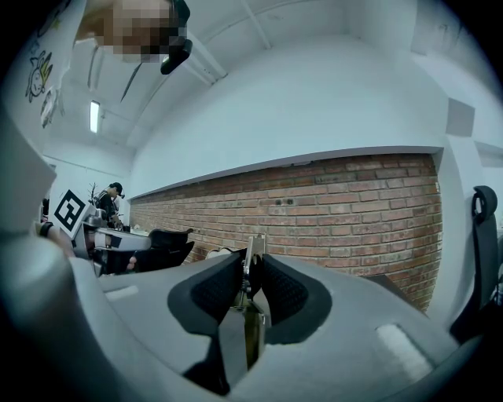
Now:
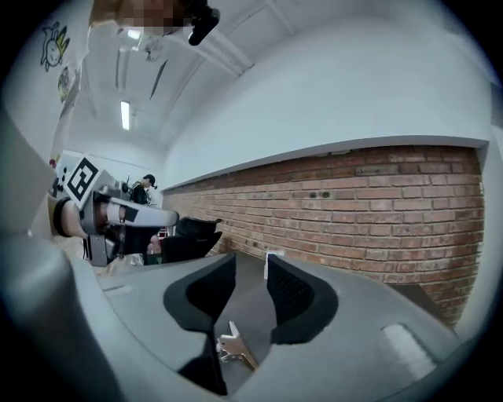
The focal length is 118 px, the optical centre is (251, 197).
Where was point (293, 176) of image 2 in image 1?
[260, 185]
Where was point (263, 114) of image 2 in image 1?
[233, 125]
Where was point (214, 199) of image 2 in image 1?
[185, 208]
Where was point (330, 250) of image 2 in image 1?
[297, 251]
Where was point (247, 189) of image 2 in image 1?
[217, 198]
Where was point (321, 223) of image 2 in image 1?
[287, 227]
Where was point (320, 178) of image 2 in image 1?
[284, 187]
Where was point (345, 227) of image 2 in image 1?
[308, 229]
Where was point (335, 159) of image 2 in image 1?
[297, 170]
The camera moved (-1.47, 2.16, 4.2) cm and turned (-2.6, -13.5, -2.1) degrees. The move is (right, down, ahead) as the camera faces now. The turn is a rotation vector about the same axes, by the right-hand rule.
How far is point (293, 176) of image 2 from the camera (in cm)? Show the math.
Same point in image 1: (260, 185)
Lens distortion: small
With the camera's turn undone = (260, 185) rotated by (2.6, 13.5, 2.1) degrees = (290, 180)
Disparity in y = 180 − 176 = 4 px, too small to triangulate
Estimated depth ≈ 71.1 cm
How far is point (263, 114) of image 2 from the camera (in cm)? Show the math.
Same point in image 1: (233, 125)
Lens distortion: too large to triangulate
Estimated depth ≈ 76.1 cm
